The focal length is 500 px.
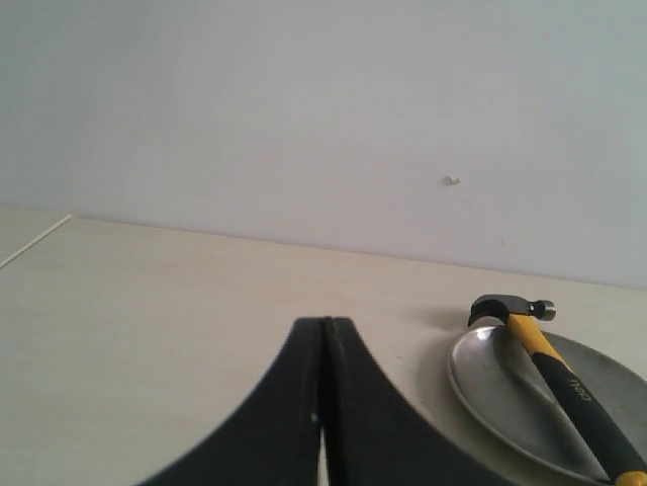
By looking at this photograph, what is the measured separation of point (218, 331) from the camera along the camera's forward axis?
49.9 centimetres

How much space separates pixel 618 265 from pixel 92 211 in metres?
0.744

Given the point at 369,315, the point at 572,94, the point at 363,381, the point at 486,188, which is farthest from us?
the point at 486,188

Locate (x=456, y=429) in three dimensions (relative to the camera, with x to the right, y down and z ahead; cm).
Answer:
(11.1, 17.2, 41.2)

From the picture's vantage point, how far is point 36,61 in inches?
24.29

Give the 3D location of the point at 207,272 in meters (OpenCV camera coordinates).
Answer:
(-0.139, 0.064, 0.607)

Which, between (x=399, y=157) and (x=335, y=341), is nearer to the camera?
(x=335, y=341)

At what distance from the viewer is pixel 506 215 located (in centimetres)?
68.1

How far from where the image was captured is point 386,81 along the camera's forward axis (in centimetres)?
61.0

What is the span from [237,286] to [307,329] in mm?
489

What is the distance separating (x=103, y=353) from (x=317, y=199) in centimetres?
33.4

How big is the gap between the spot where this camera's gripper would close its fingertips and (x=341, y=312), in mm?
443

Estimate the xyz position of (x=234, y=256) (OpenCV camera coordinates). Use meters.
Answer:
(-0.115, 0.048, 0.655)

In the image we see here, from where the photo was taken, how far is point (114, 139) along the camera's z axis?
2.155 ft

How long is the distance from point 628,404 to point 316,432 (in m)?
0.486

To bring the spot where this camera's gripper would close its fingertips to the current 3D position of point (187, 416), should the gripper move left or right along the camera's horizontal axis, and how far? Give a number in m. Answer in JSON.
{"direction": "left", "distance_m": 0.107}

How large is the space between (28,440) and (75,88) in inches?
17.09

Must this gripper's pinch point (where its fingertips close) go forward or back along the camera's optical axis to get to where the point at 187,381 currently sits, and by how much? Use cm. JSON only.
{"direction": "forward", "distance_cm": 30.9}

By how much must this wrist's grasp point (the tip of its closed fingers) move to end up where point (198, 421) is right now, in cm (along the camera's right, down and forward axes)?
(-9.7, 12.4, 27.0)

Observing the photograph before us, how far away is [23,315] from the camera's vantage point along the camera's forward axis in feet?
1.611

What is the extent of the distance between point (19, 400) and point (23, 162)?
15.66 inches

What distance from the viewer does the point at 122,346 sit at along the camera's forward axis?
0.462m

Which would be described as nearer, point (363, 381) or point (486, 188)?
point (363, 381)

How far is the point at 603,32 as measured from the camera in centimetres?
57.6

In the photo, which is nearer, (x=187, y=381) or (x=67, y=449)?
(x=67, y=449)

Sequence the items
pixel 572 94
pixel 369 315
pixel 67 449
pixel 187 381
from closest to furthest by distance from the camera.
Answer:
pixel 67 449, pixel 187 381, pixel 369 315, pixel 572 94

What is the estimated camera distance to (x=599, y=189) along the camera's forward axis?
0.660 metres
